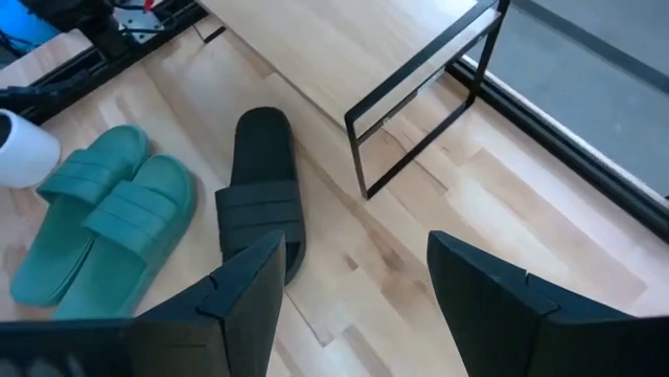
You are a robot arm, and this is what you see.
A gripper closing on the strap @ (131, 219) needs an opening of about 94 millimeters.
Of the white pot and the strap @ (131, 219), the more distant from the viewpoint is the white pot.
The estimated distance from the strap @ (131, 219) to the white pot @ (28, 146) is 241 millimeters.
